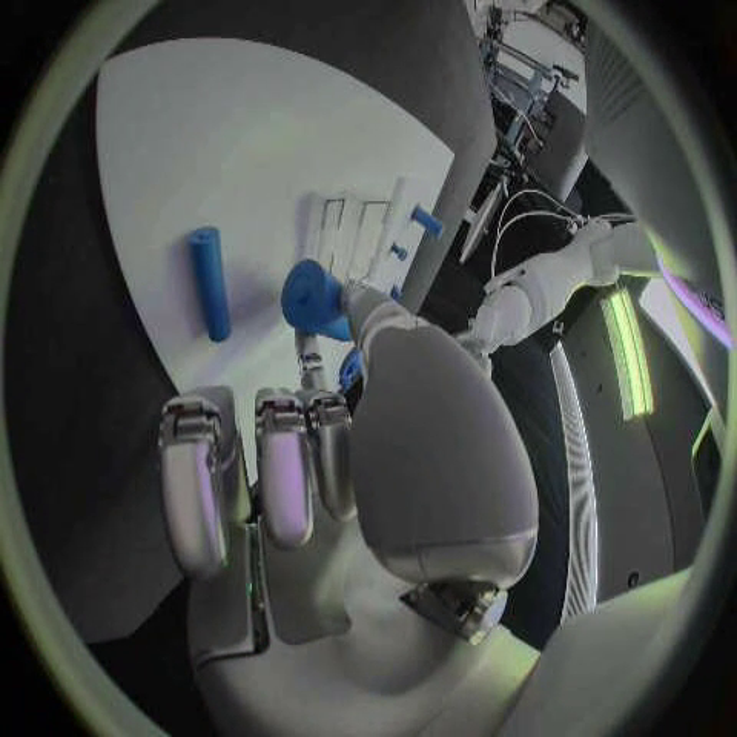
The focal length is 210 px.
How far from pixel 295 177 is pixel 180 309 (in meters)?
0.084

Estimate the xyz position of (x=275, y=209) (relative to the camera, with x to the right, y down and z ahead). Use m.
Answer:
(-0.049, -0.071, 0.096)

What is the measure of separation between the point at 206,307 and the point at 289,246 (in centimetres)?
6.2

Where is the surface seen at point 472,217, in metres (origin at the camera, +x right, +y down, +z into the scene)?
(0.862, -0.960, 1.342)

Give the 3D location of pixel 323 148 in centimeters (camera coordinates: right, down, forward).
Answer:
(-2.3, -10.2, 9.3)

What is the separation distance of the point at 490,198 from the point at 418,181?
1644 millimetres

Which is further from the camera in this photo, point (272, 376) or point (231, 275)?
point (272, 376)

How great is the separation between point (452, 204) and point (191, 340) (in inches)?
19.24

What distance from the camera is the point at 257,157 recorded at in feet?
0.230

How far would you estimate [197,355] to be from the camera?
0.339 feet

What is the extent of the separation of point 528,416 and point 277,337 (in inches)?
89.13

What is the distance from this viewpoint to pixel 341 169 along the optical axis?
11.3 centimetres

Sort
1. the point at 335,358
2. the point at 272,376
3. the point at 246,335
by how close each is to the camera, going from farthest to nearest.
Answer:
1. the point at 335,358
2. the point at 272,376
3. the point at 246,335

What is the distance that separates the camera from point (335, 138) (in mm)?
94

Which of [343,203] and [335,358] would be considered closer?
[343,203]

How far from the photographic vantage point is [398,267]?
0.310m

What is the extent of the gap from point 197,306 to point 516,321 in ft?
1.344

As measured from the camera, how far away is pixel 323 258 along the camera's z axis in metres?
0.147

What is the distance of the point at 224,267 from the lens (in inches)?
3.59

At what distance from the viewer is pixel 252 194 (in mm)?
80

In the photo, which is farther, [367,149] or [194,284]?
[367,149]

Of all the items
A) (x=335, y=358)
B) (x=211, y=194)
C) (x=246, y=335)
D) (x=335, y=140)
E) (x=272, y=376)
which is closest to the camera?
(x=211, y=194)

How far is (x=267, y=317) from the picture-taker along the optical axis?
0.141m
